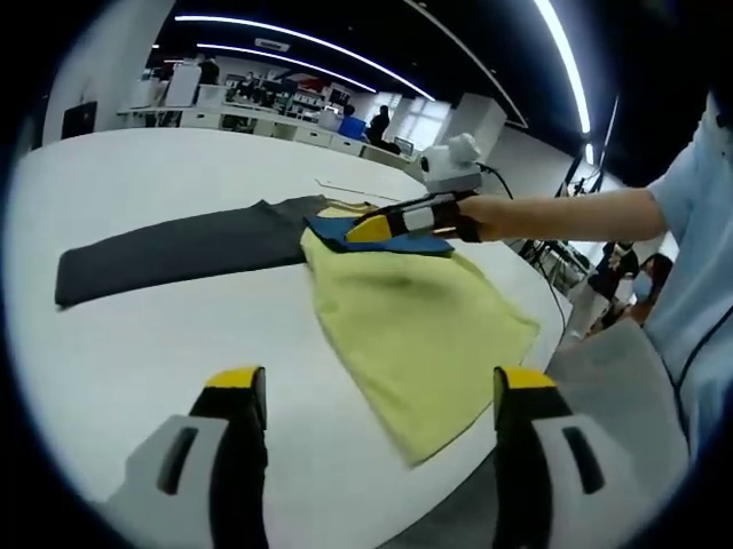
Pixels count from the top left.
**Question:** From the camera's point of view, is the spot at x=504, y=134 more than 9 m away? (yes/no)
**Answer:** No

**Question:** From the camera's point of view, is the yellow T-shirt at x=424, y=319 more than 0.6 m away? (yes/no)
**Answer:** No

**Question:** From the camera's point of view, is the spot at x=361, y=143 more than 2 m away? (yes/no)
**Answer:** Yes

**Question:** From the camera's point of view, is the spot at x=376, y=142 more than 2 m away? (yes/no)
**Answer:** Yes

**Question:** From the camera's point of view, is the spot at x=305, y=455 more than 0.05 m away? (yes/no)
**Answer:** Yes

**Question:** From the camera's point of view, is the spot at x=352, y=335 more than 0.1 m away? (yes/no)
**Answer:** Yes

